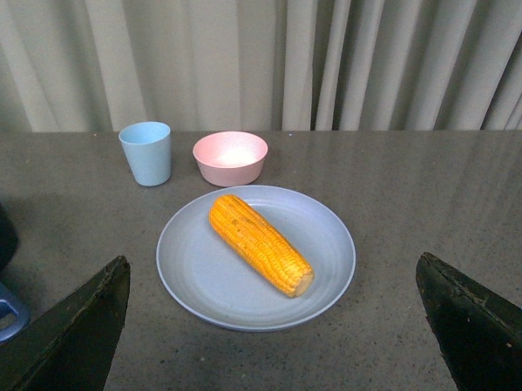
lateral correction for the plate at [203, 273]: left 0.053 metres
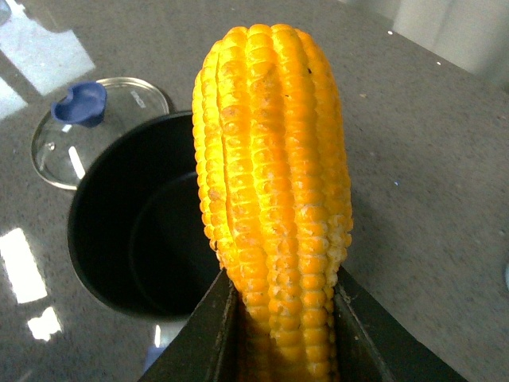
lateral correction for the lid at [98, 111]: left 0.169 metres
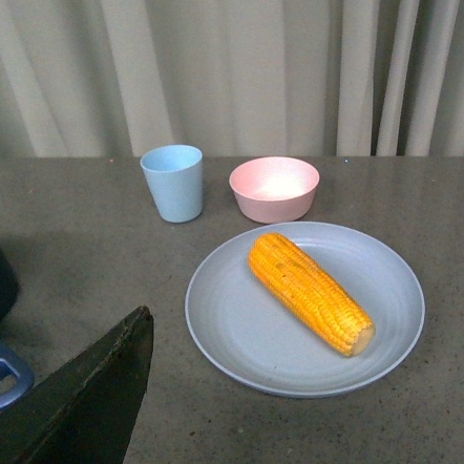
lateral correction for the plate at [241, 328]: left 0.053 metres
